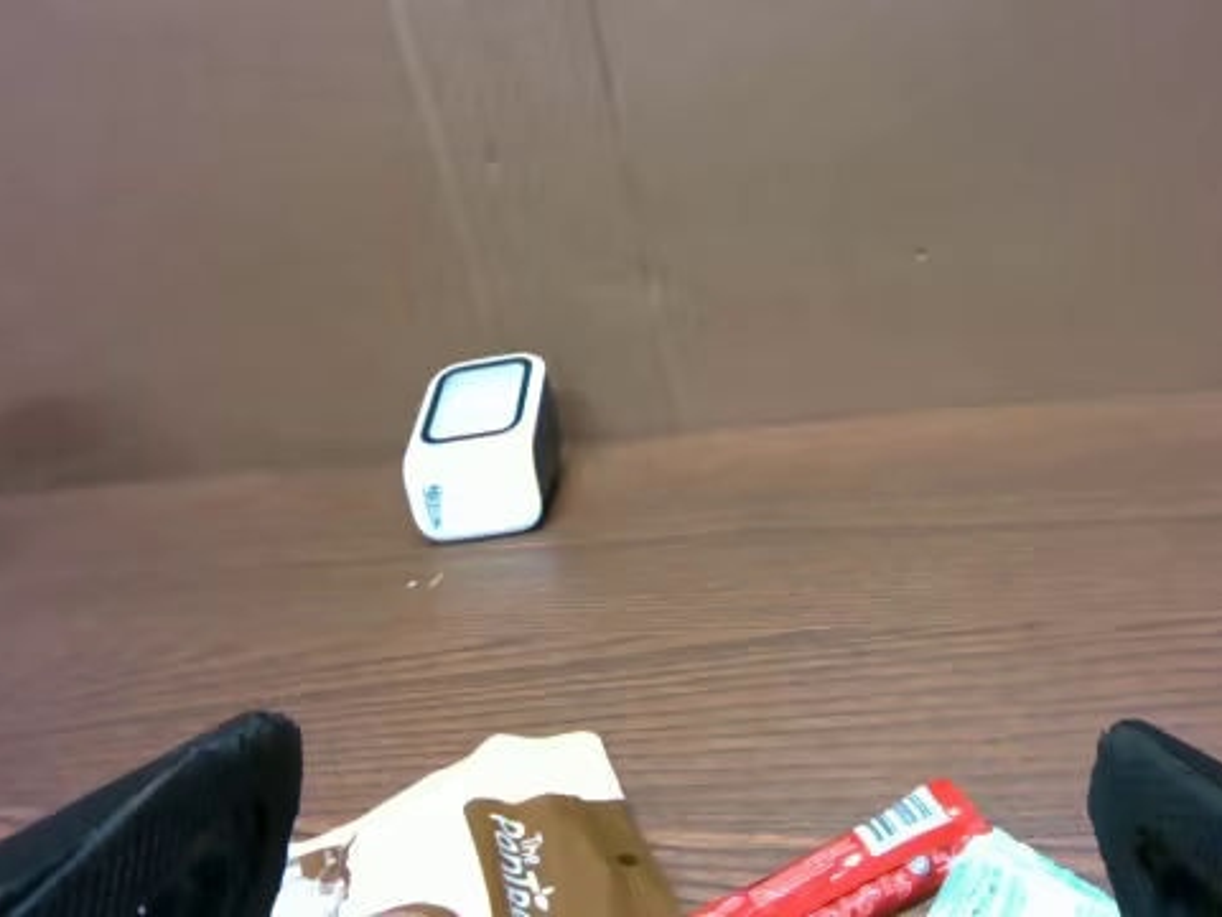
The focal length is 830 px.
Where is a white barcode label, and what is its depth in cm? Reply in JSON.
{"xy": [915, 816], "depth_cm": 29.0}
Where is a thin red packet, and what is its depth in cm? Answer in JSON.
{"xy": [879, 867], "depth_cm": 27.4}
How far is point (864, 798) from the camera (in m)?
0.31
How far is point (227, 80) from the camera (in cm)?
61.5
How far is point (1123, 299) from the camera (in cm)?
55.6
